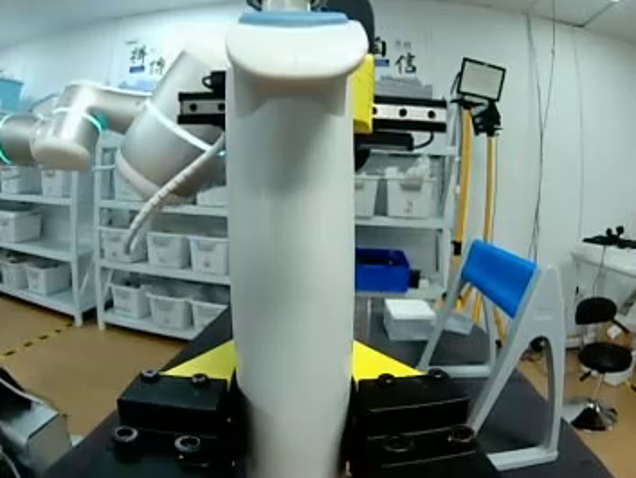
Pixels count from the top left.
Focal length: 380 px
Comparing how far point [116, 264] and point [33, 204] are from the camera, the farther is point [33, 204].
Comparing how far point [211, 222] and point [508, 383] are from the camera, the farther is point [211, 222].
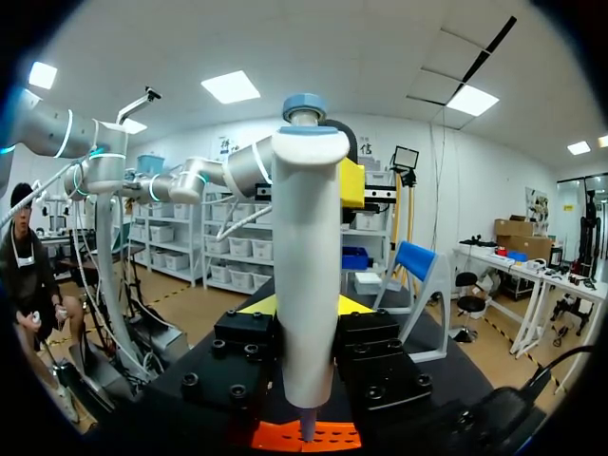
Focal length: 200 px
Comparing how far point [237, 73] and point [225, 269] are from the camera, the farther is point [225, 269].
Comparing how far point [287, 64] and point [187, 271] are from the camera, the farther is point [187, 271].
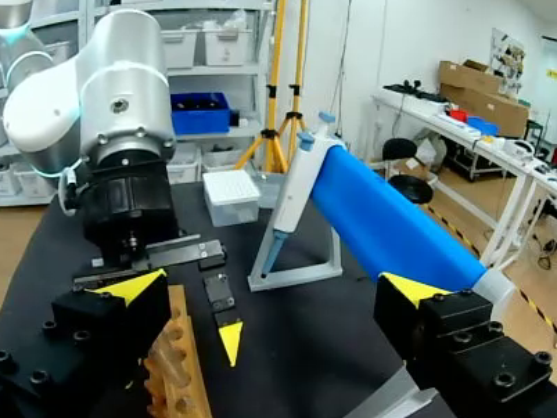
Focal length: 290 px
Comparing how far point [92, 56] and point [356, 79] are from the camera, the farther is point [356, 79].
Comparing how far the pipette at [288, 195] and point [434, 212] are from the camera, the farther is point [434, 212].
